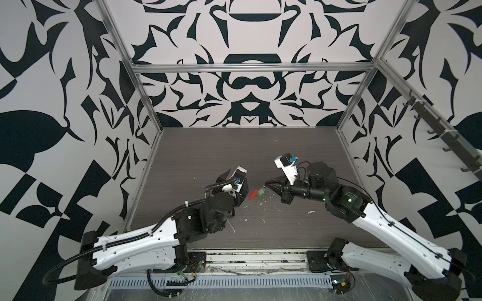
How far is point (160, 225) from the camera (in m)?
0.476
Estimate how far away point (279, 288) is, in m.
0.700
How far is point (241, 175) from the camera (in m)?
0.541
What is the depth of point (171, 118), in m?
1.226
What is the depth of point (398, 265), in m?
0.501
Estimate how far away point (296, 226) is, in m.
0.845
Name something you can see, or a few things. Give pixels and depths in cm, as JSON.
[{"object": "white cable duct", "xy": [141, 283], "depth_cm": 71.0}, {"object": "black corrugated cable", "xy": [148, 278], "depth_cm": 71.2}, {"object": "aluminium base rail", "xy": [217, 261], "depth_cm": 76.3}, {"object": "small electronics board", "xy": [341, 284], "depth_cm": 71.0}]
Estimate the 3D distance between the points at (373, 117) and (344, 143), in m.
0.282
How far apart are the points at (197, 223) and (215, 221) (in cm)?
4.8
